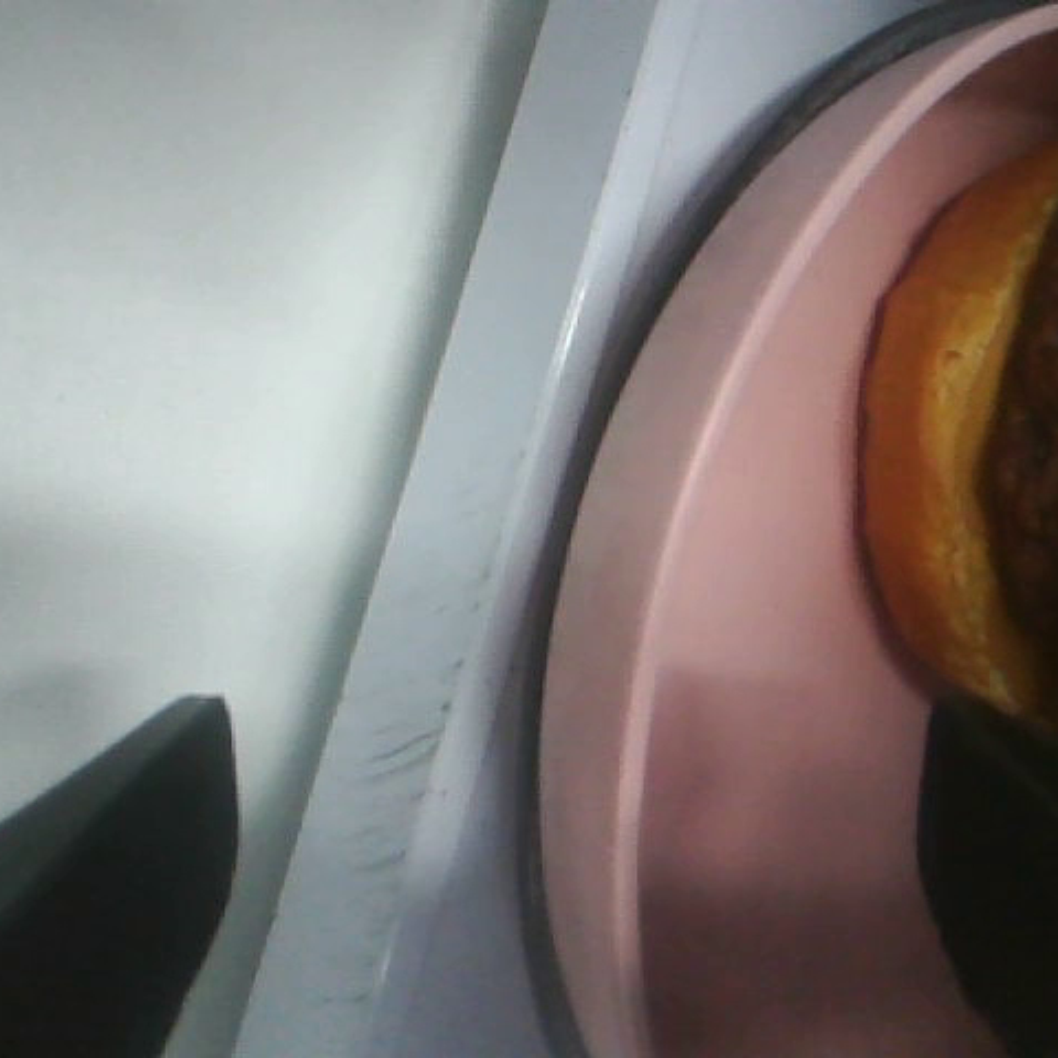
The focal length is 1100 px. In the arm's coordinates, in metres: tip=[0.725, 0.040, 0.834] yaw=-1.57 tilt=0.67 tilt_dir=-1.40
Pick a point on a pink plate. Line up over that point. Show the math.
Pink plate: pixel (732, 732)
Where the gripper would land: (586, 772)
Gap right in the picture ≈ 0.051 m
Gap up in the picture ≈ -0.021 m, after correcting for the viewing angle (in raw pixels, the point is above the landing spot)
Picture right, in the arm's axes = (cos(yaw), sin(yaw)) = (cos(-1.57), sin(-1.57)) = (0.001, -1.000)
Picture up, in the arm's axes = (-sin(yaw), cos(yaw)) = (1.000, 0.001)
Move = gap right × picture right + gap up × picture up = 0.051 × (0.001, -1.000) + (-0.021) × (1.000, 0.001) = (-0.021, -0.051) m
Target = tip + move = (0.725, 0.040) + (-0.021, -0.051) = (0.704, -0.011) m
Distance to move = √((-0.021)² + (-0.051)²) = 0.055 m
Lined up before the move (within 0.02 m)? 0.055 ≥ 0.02, so no
